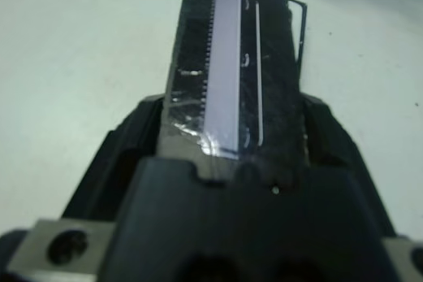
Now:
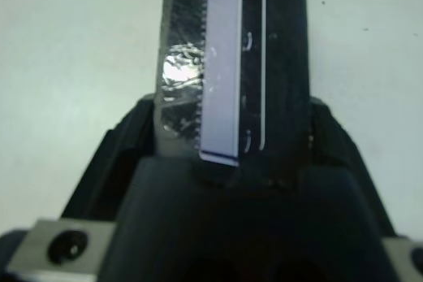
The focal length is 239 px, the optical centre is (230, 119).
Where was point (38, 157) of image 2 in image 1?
[127, 80]
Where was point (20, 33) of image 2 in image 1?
[131, 11]
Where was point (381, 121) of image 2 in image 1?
[368, 115]
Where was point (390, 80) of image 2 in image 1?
[377, 91]
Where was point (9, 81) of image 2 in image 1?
[118, 34]
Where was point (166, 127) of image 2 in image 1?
moved
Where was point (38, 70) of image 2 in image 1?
[138, 33]
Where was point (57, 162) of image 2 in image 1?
[138, 86]
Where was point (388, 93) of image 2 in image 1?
[375, 99]
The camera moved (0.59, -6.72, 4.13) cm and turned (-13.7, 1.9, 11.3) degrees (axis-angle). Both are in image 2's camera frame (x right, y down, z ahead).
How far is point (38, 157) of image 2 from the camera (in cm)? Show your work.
Same point in image 1: (127, 80)
Lens distortion: small
With the camera's turn undone = (127, 80) rotated by (13.7, -1.9, -11.3) degrees = (99, 41)
Shift in y = 41 - 157 = -116 px
Pixels from centre = 41 - 119 = -78 px
Depth = (focal length * move down - pixels from centre * move ahead) / shift = (239 * (-6.72) - (-78) * 4.13) / (-116) = (-1606.08 - (-322.14)) / (-116) = -1283.94 / (-116) = 11.1 cm
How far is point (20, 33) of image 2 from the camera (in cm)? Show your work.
Same point in image 1: (131, 11)
Lens distortion: small
With the camera's turn undone = (131, 11) rotated by (13.7, -1.9, -11.3) degrees = (78, -42)
Shift in y = -42 - 33 = -75 px
Pixels from centre = -42 - 119 = -161 px
Depth = (focal length * move down - pixels from centre * move ahead) / shift = (239 * (-6.72) - (-161) * 4.13) / (-75) = (-1606.08 - (-664.93)) / (-75) = -941.15 / (-75) = 12.5 cm
